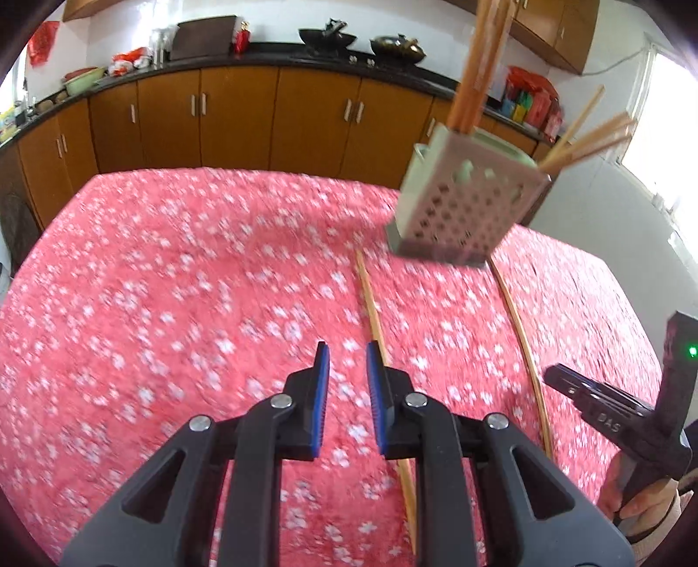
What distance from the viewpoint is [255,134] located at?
111.9 cm

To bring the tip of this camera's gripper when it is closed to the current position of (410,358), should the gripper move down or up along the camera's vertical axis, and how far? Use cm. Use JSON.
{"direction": "down", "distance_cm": 2.3}

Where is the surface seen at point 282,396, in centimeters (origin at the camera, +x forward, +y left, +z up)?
(7.8, 2.1, -3.5)

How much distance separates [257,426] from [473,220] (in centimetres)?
26.0

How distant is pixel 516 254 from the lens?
356mm

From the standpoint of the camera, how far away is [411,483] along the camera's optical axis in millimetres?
133

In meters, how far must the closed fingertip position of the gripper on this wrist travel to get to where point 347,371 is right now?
0.06

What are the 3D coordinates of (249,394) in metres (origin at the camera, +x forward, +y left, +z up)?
(0.156, 0.064, -0.072)

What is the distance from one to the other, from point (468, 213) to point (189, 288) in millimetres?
265

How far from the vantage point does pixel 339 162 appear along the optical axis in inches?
51.70

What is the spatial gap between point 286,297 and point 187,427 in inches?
6.21

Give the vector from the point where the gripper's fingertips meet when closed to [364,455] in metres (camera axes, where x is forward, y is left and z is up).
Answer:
(0.015, -0.011, -0.074)

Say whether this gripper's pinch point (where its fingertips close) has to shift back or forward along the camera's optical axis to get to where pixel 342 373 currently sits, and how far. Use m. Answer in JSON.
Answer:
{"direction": "forward", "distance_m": 0.052}

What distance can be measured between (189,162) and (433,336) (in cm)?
148.8

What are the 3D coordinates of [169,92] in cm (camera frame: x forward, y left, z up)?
(81.8, 86.7, 93.2)

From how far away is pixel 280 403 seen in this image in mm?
75

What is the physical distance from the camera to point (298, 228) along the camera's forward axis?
0.902 feet

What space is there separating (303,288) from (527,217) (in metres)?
2.13

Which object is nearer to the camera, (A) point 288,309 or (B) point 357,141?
(A) point 288,309

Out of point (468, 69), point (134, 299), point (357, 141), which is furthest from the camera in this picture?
point (357, 141)

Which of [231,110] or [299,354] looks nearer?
[299,354]

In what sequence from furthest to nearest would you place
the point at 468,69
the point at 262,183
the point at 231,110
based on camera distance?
the point at 231,110, the point at 262,183, the point at 468,69

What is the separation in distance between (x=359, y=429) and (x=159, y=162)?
5.264 feet

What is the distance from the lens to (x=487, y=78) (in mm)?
117

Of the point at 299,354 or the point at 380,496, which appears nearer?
the point at 380,496

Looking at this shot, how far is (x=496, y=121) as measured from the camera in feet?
3.74

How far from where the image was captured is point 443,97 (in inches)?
41.33
